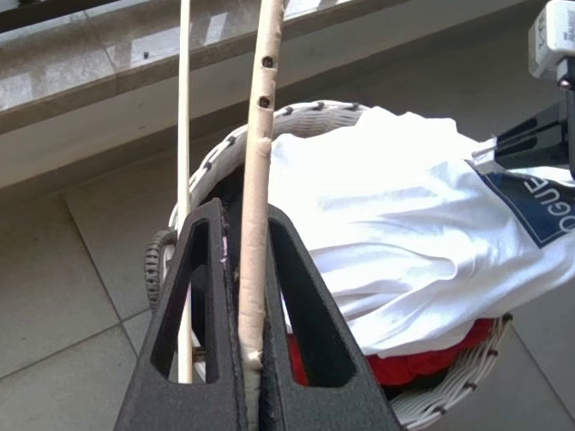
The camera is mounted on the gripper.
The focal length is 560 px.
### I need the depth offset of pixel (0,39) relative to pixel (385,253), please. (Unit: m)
0.125

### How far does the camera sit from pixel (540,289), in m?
0.556

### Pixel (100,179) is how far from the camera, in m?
0.889

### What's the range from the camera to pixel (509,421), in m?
0.969

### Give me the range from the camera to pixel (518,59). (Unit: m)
1.311

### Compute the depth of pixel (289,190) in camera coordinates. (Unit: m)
0.516

